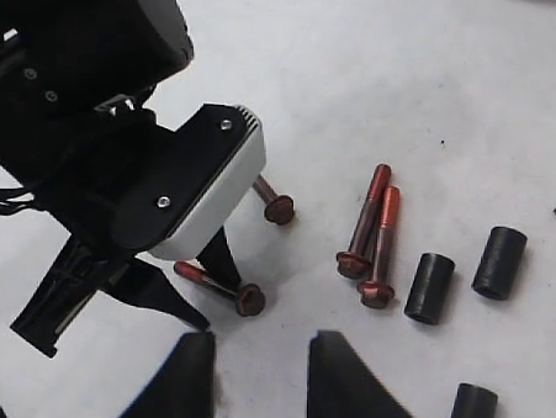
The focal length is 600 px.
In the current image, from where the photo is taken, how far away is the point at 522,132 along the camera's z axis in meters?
0.346

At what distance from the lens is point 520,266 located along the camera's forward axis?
31.3 centimetres

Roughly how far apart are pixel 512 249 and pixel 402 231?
0.201ft

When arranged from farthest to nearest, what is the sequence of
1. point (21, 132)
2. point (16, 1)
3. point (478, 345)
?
1. point (478, 345)
2. point (21, 132)
3. point (16, 1)

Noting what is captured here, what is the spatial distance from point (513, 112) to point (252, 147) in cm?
18.3

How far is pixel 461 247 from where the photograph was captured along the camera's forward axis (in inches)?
13.01

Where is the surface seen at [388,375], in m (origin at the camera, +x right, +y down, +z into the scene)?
(0.057, 0.085, 0.315)

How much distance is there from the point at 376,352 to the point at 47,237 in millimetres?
278

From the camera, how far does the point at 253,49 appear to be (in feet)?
1.534

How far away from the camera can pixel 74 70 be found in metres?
0.219

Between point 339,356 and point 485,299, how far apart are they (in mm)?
225

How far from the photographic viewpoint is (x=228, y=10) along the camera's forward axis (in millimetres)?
502

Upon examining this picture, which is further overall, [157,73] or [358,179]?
[358,179]

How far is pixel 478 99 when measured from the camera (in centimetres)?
36.7

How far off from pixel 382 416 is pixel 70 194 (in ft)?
0.627

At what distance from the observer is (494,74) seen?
0.369m

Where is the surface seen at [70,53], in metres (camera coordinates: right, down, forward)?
(-0.074, -0.055, 0.214)

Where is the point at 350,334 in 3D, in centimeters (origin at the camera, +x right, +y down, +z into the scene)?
(4.0, 6.9, 33.3)

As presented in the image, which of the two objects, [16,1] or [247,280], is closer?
[16,1]

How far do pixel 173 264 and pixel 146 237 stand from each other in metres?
0.183

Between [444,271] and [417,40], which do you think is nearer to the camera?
[444,271]

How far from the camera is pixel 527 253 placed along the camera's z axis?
315mm

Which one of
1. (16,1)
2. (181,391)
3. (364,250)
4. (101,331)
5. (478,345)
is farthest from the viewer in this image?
(101,331)
